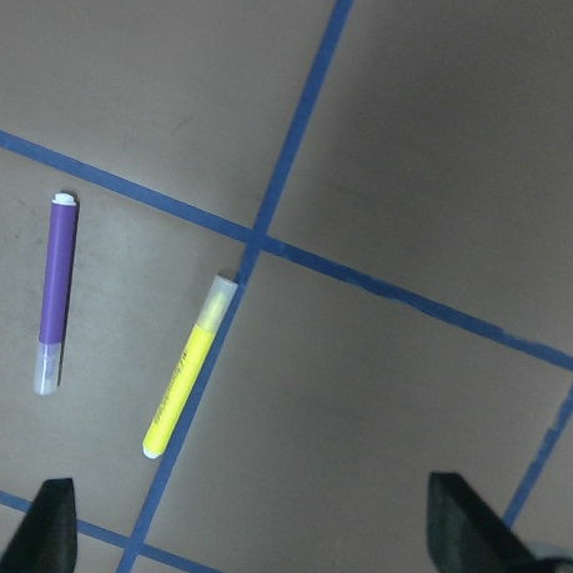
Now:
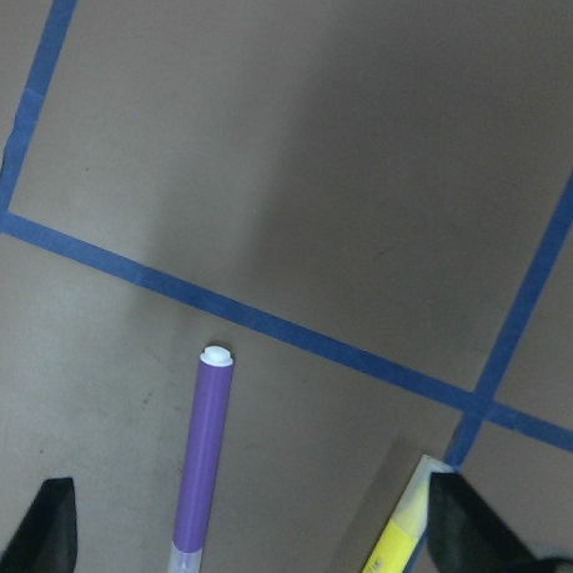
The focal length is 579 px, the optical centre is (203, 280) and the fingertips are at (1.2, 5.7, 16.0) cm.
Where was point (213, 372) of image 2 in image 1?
[61, 209]
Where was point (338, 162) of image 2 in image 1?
[147, 56]
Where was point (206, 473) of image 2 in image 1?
[59, 285]
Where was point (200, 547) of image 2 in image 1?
[59, 341]
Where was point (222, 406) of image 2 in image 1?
[70, 235]
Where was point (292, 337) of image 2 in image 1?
[120, 188]
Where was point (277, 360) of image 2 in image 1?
[110, 204]
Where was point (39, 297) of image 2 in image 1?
out of view
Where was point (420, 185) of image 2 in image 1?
[205, 72]
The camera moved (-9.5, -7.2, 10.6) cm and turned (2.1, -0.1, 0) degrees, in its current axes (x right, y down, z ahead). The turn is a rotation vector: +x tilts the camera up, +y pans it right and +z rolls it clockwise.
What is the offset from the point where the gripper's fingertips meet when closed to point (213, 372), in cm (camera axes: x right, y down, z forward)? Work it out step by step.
Match in image 1: (61, 209)
Lens distortion: small
Corrected for the turn = (61, 209) rotated by (-2.1, 0.1, 0) degrees = (63, 230)
Shift in x = 63 - 213 = -150 px
Pixels from centre = 63 - 203 = -140 px
Depth = (focal length × move right - pixels from centre × move ahead) / shift = (579 × (-9.5) - (-140) × 10.6) / (-150) = (-5500.5 - (-1484)) / (-150) = -4016.5 / (-150) = 26.8 cm
Right of the camera = (x - centre x) × depth / focal length = (213 - 203) × 26.8 / 579 = 0.5 cm
Down from the camera = (y - centre y) × depth / focal length = (372 - 280) × 26.8 / 579 = 4.3 cm
Offset = (right, down, depth) - fingertips = (0.5, 4.3, 26.8) - (1.2, 5.7, 16.0) = (-0.7, -1.4, 10.8) cm
Between the fingers? no
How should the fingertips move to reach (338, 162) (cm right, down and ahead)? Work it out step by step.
Match in image 1: (147, 56)
Lens distortion: small
Corrected for the turn = (147, 56) rotated by (-2.1, 0.1, 0) degrees = (149, 80)
Shift in x = 149 - 338 = -189 px
Pixels from centre = 149 - 203 = -54 px
Depth = (focal length × move right - pixels from centre × move ahead) / shift = (579 × (-9.5) - (-54) × 10.6) / (-189) = (-5500.5 - (-572.4)) / (-189) = -4928.1 / (-189) = 26.1 cm
Right of the camera = (x - centre x) × depth / focal length = (338 - 203) × 26.1 / 579 = 6.1 cm
Down from the camera = (y - centre y) × depth / focal length = (162 - 280) × 26.1 / 579 = -5.3 cm
Offset = (right, down, depth) - fingertips = (6.1, -5.3, 26.1) - (1.2, 5.7, 16.0) = (4.9, -11.0, 10.1) cm
Between the fingers? no
